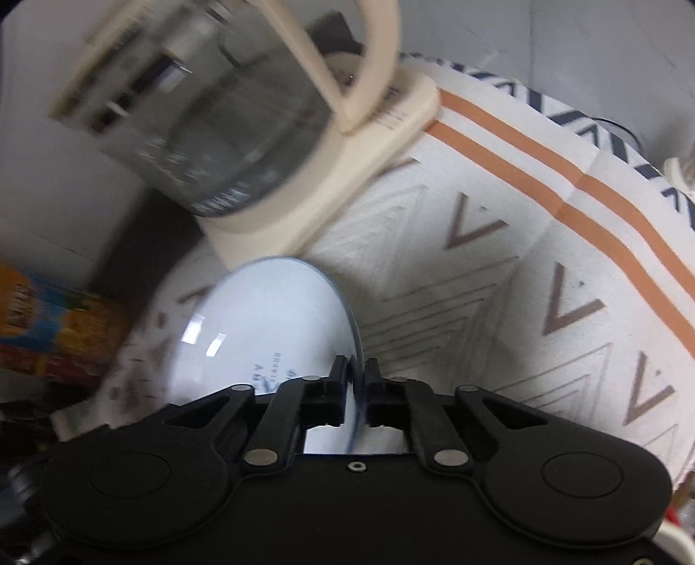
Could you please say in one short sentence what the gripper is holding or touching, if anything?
The gripper's closed fingertips are at the white object with small blue markings, though it is unclear whether they are touching it.
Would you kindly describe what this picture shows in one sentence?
A black gripper reaches over a white object with small blue markings on a patterned cloth, beside a glass coffee pot with a cream handle and a colourful package at the left edge.
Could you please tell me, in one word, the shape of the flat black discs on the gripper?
Round
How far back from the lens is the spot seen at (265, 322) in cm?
19.3 cm or so.
